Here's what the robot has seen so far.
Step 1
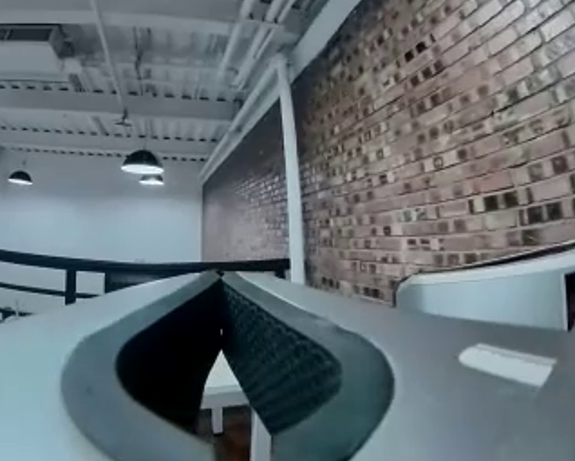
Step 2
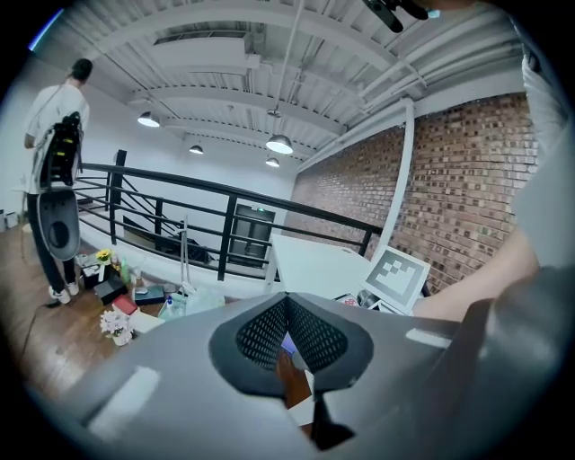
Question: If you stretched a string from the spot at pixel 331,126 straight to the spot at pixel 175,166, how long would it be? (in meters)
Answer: The spot at pixel 331,126 and the spot at pixel 175,166 sit about 6.21 metres from each other.

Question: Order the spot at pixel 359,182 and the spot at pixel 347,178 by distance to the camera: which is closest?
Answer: From the camera's viewpoint, the closer of the spot at pixel 359,182 and the spot at pixel 347,178 is the spot at pixel 359,182.

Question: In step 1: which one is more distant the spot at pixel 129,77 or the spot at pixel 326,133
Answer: Of the spot at pixel 129,77 and the spot at pixel 326,133, the more remote from the camera is the spot at pixel 129,77.

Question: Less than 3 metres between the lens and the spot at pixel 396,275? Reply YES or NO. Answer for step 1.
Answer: YES

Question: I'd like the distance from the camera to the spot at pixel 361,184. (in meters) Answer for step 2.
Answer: The spot at pixel 361,184 is at a depth of 1.87 metres.

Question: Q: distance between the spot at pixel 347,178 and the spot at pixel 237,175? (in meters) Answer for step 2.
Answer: A string stretched from the spot at pixel 347,178 to the spot at pixel 237,175 would measure 4.38 metres.

